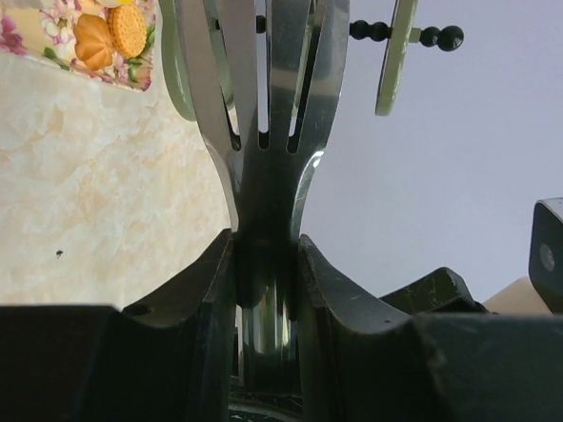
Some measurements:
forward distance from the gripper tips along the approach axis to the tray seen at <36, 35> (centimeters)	17
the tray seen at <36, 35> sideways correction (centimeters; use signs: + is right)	-16
